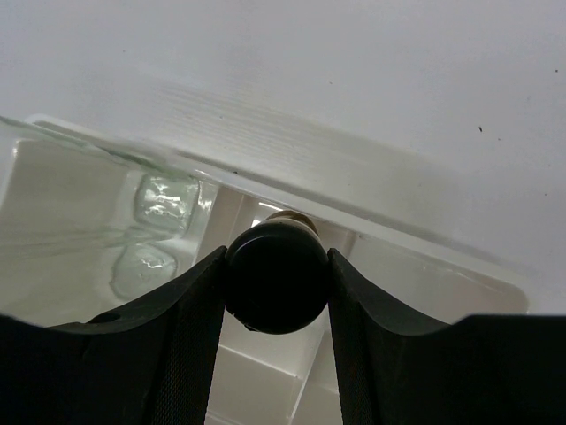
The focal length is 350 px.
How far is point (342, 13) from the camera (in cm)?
26.5
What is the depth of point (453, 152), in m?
0.256
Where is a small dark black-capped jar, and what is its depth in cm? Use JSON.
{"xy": [277, 276], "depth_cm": 12.2}
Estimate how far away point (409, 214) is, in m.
0.260
